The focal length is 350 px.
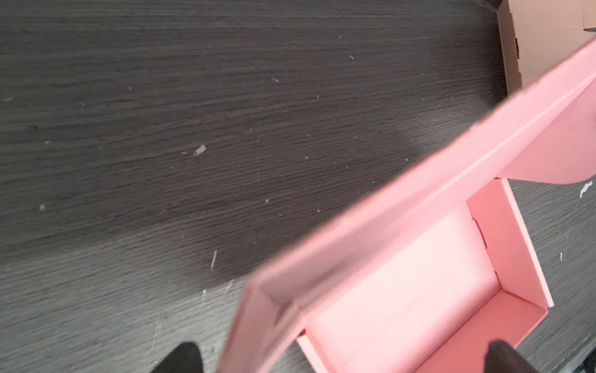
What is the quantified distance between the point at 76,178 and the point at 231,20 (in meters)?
0.114

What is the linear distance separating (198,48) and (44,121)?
8.0 cm

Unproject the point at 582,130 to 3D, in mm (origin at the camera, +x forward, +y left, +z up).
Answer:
(146, -132, 24)

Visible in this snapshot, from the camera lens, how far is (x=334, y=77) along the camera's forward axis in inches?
9.36

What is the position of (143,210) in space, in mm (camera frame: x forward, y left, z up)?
(192, 78, -11)

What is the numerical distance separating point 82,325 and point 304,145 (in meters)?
0.143

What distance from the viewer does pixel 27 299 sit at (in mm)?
174

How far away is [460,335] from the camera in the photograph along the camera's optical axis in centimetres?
26.6

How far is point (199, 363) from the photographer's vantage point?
4.06 inches

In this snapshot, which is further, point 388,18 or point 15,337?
point 388,18

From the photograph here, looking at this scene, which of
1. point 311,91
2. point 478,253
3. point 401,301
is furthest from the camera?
point 478,253

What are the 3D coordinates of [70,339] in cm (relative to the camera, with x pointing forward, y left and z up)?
(18.1, 10.3, -6.5)

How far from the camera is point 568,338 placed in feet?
1.151

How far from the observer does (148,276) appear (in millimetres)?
193

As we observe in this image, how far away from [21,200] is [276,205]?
120mm

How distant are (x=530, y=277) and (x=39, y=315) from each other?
29.9cm

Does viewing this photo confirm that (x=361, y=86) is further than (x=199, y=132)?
Yes

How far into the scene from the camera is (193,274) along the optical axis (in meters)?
0.202

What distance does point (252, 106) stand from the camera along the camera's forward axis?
0.215 meters

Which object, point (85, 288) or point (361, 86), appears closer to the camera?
point (85, 288)

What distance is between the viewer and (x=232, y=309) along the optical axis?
21.0 cm

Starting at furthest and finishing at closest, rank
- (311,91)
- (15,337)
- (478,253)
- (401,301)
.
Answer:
1. (478,253)
2. (401,301)
3. (311,91)
4. (15,337)

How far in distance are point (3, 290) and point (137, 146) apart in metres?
0.078
